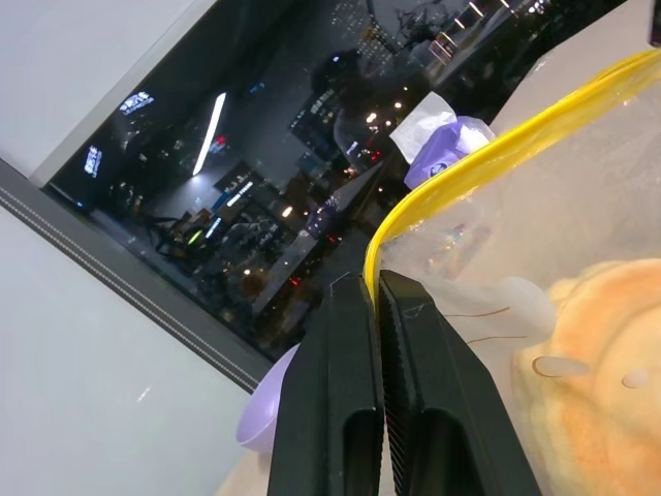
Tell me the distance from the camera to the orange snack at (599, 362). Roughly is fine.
About 150 millimeters
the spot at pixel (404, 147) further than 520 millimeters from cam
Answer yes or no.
Yes
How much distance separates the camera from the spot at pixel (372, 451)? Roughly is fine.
About 63 millimeters
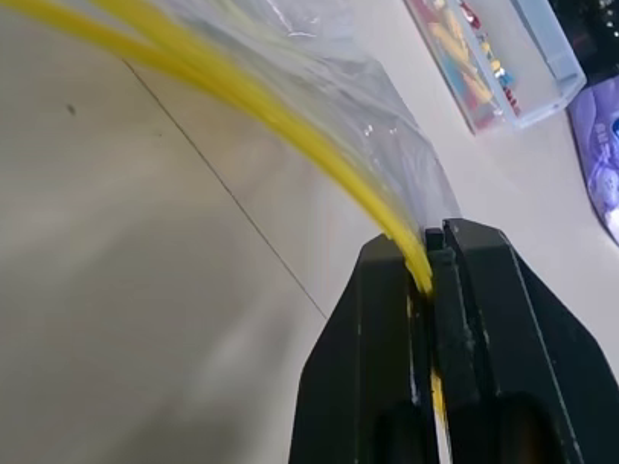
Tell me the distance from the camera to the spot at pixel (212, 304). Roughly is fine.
About 143 millimeters
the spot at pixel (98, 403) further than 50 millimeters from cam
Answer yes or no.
Yes
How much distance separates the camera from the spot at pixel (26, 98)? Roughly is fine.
About 122 millimeters
